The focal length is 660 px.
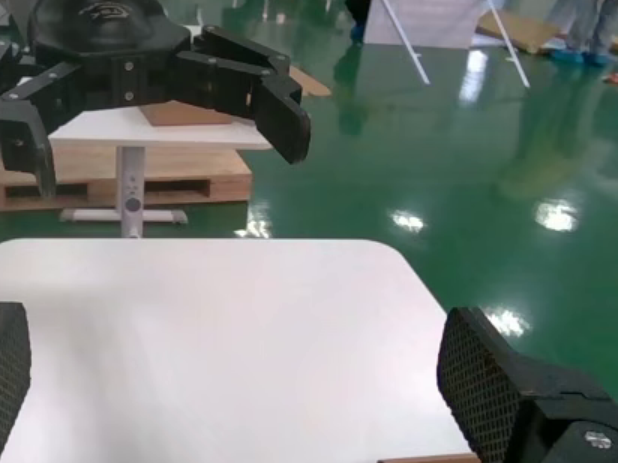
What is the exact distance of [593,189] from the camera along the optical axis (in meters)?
3.14

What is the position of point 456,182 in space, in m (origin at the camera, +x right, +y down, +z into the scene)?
(0.639, -0.212, 3.082)

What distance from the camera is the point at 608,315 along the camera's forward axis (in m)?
2.27

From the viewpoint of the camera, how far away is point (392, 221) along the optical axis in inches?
105.98

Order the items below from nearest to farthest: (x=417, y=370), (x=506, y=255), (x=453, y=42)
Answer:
1. (x=417, y=370)
2. (x=506, y=255)
3. (x=453, y=42)

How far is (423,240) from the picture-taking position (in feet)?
8.43

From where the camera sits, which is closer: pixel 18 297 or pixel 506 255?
pixel 18 297

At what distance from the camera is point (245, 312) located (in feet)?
2.61

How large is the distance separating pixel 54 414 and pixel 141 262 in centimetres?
29.9

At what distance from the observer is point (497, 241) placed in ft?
8.62

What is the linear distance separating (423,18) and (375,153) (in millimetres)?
2089

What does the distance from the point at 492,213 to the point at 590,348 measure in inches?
33.79

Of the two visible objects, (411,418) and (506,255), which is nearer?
(411,418)

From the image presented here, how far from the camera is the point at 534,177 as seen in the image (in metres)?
3.20

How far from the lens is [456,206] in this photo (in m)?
2.86

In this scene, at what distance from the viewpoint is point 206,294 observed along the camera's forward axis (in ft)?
2.70

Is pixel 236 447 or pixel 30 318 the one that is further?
pixel 30 318

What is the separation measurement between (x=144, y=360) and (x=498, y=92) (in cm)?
397.2

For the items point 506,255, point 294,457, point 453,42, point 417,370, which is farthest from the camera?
point 453,42

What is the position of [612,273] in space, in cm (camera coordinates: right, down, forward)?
(105.4, 15.6, 250.2)

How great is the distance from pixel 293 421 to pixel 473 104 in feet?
12.08

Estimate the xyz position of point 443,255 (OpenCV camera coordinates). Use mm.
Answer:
(476, 93, 2493)

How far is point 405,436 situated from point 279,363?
15.6 cm
